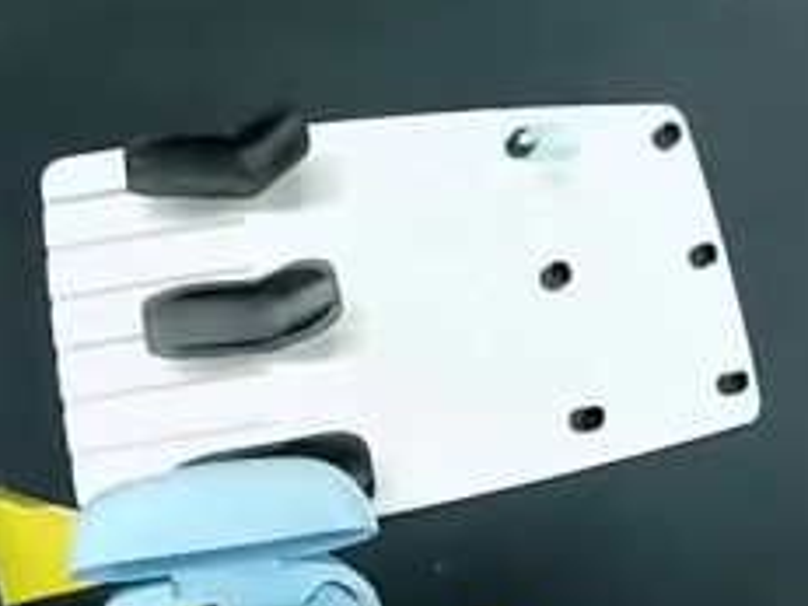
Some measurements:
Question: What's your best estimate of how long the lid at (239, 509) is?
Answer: My estimate is 0.044 m.

